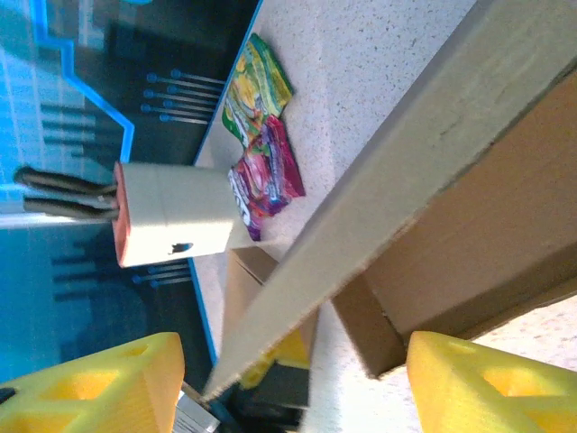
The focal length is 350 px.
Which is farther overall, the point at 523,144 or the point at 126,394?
the point at 523,144

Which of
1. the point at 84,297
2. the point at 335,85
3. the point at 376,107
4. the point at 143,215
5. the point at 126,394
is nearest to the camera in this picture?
the point at 126,394

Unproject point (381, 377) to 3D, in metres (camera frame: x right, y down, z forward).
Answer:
(0.080, 0.137, 0.306)

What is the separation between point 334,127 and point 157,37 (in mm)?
363

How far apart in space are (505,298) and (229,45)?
580mm

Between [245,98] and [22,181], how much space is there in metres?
0.314

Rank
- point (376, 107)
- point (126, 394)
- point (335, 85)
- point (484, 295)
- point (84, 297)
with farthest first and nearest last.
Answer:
1. point (84, 297)
2. point (335, 85)
3. point (376, 107)
4. point (484, 295)
5. point (126, 394)

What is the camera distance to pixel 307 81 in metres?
0.451

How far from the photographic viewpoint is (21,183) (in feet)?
1.470

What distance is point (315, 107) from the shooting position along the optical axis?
0.442 metres

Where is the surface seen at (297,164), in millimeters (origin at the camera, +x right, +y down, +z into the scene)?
(10, -76, 482)

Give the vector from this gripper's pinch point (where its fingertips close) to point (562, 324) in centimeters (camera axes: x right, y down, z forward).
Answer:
(18.2, 3.5, 14.2)

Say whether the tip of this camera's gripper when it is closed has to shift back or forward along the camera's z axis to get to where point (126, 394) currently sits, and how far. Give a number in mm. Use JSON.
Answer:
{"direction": "back", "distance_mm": 28}

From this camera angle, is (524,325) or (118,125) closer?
(524,325)

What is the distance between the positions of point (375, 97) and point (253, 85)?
0.206m

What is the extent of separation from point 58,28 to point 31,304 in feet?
1.795

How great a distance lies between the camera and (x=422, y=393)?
0.085m

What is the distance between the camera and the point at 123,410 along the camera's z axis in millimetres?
63

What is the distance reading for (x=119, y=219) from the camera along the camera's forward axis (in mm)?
521

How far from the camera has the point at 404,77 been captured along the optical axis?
0.329 m

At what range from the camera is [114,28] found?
535 mm

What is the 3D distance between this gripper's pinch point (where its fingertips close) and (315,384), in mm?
426

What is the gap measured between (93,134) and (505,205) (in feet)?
2.372

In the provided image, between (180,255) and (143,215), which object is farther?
(180,255)

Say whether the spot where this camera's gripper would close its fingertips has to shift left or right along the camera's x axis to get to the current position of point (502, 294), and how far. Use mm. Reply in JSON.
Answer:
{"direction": "right", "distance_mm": 160}

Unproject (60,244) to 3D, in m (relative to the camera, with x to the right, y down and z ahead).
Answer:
(-0.537, 0.056, 0.820)

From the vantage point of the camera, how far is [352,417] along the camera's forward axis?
16.40 inches
